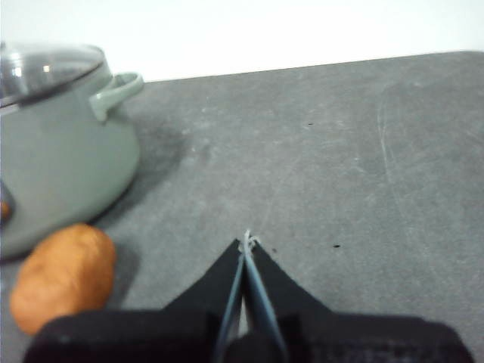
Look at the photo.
If the camera had to face away from the oval orange-brown potato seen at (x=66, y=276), which way would it rotate, left or right?
right
Panning which way, left or right, would bring the oval orange-brown potato through the centre of the view before it exits?
left
